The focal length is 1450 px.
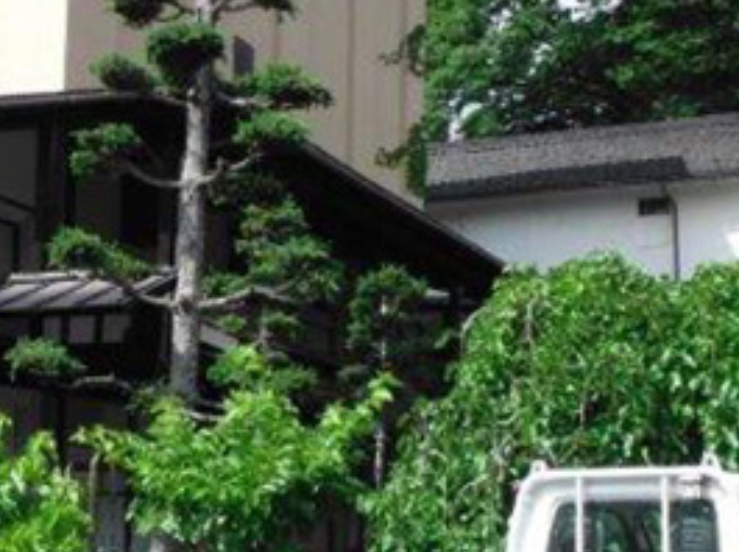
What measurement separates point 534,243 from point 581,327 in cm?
2390

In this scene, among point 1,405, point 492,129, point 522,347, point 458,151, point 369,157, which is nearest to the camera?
point 522,347

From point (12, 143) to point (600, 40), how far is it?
23997mm

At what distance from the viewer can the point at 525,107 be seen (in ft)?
136

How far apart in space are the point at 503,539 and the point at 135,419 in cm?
735

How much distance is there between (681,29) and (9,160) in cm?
2568

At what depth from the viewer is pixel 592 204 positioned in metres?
32.5

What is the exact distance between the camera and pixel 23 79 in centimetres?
1862

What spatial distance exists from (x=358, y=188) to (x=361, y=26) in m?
11.1

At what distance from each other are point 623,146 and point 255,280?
72.5 ft

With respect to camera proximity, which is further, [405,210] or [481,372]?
[405,210]

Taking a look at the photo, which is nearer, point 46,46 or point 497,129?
point 46,46

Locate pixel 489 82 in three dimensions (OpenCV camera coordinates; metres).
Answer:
(3.34, -5.37, 40.69)

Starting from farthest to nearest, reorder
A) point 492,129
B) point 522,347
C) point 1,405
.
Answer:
1. point 492,129
2. point 1,405
3. point 522,347

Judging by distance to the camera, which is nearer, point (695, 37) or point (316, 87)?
point (316, 87)

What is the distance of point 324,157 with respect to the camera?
1712 centimetres

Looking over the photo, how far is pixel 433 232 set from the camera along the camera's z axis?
2127 centimetres

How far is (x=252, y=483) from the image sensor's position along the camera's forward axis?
9635mm

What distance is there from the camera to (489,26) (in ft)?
133

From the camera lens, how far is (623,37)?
39.1 metres

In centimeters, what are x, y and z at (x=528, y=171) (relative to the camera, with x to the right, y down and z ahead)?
(367, -240, 3368)

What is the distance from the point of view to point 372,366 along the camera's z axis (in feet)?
56.1

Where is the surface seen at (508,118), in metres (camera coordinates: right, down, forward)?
(3.98, -4.47, 41.67)
